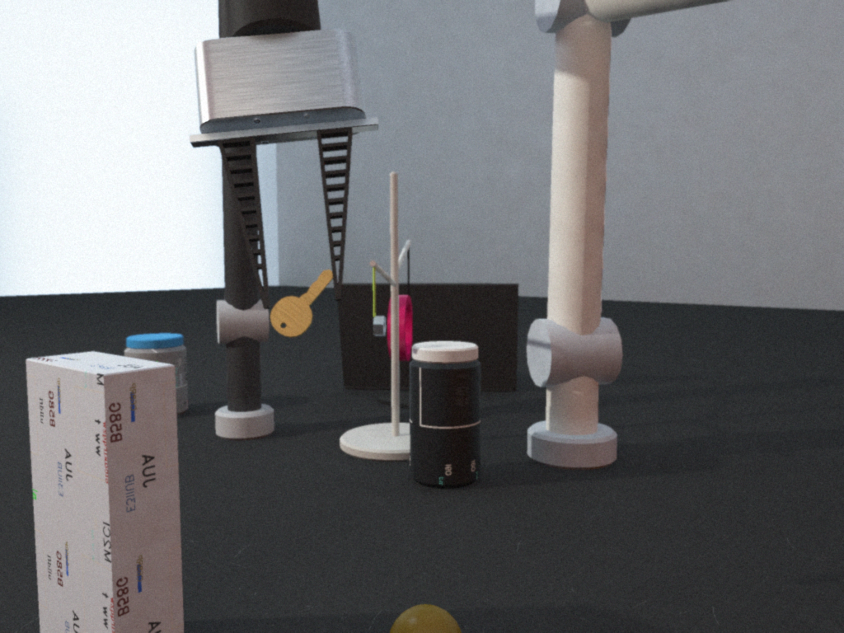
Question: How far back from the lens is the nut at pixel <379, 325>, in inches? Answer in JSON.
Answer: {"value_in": 28.0}

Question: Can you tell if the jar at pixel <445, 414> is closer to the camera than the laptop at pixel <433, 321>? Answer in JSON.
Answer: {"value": true}

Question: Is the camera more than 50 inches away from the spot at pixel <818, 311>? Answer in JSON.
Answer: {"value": true}

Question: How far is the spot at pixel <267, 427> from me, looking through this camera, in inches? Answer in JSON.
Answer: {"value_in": 36.7}

